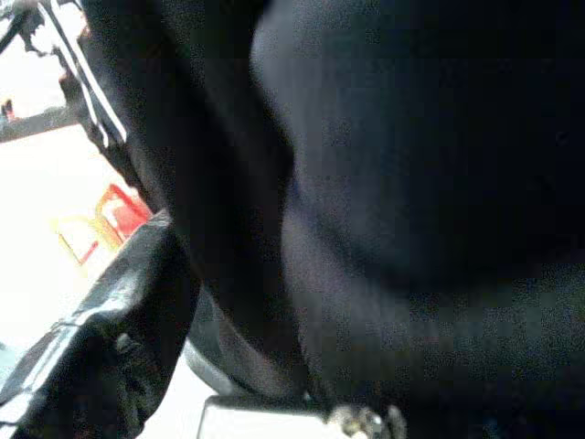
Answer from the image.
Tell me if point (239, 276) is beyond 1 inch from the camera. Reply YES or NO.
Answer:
YES
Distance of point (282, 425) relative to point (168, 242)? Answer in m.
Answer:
0.038 metres
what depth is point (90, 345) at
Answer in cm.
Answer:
5.7 centimetres
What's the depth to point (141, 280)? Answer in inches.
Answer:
2.5 inches
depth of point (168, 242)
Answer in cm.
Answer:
7.1 centimetres
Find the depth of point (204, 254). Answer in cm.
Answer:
6.5 centimetres
